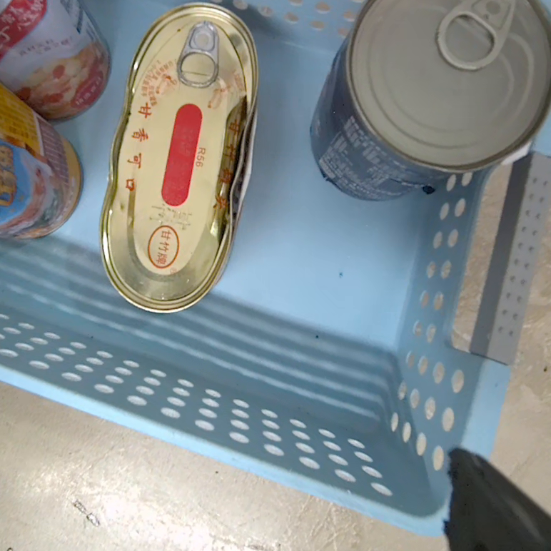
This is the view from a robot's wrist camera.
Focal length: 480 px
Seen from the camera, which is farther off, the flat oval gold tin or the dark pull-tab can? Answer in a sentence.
The flat oval gold tin, it's more distant.
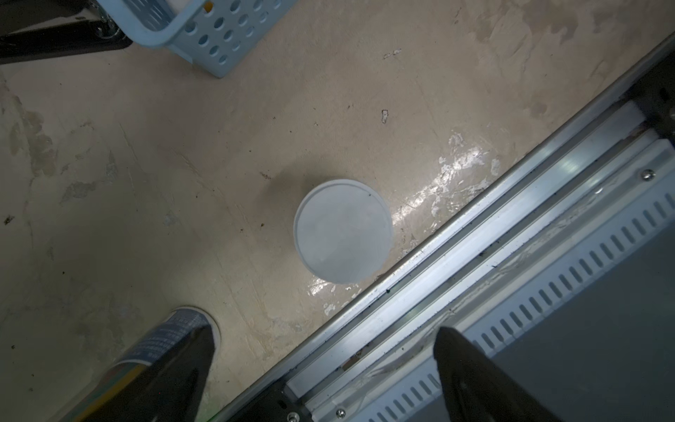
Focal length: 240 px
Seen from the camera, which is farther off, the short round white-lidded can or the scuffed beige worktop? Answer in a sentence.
The scuffed beige worktop, it's more distant.
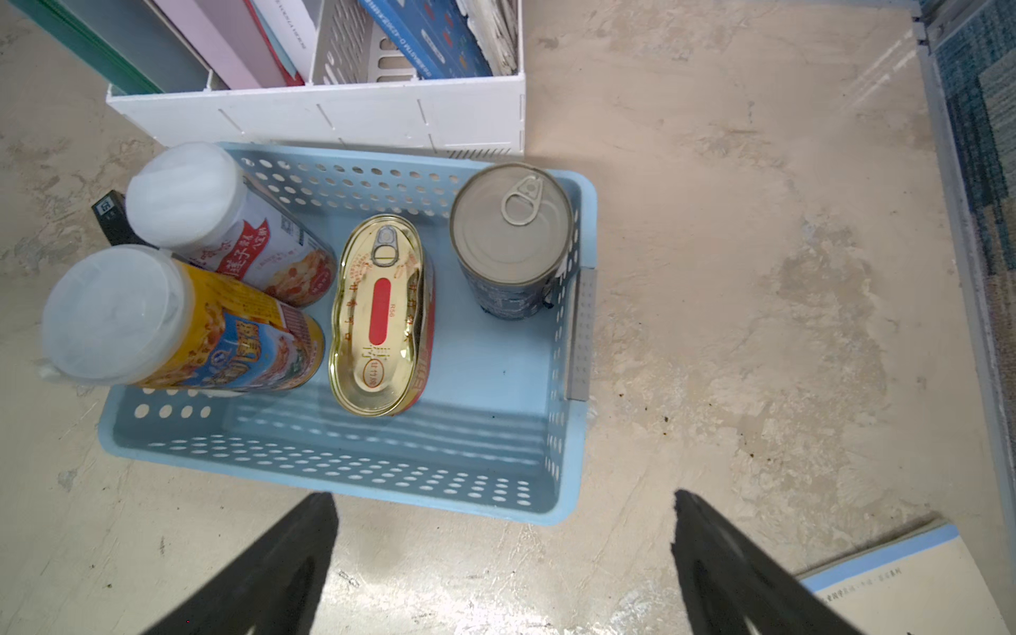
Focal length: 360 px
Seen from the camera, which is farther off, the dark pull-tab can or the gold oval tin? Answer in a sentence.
The gold oval tin, it's more distant.
